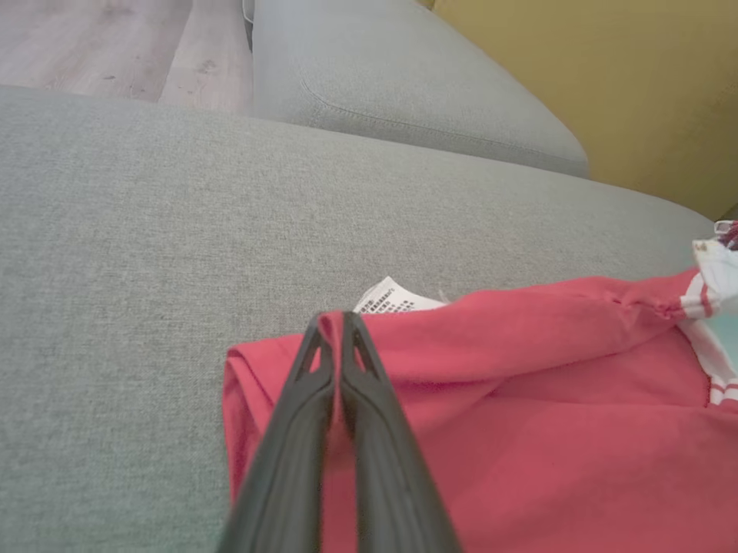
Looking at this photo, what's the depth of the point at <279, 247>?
The point at <279, 247> sits about 210 millimetres away.
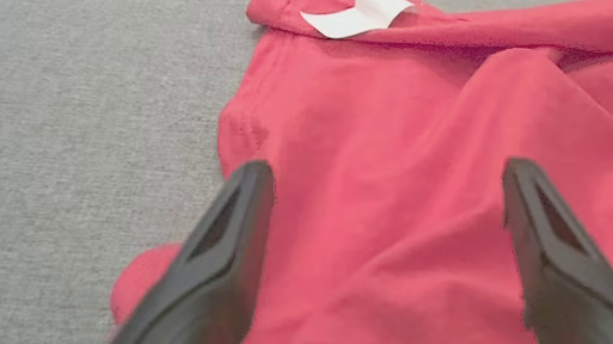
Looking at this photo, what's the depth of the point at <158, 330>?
The point at <158, 330> sits about 74 millimetres away.
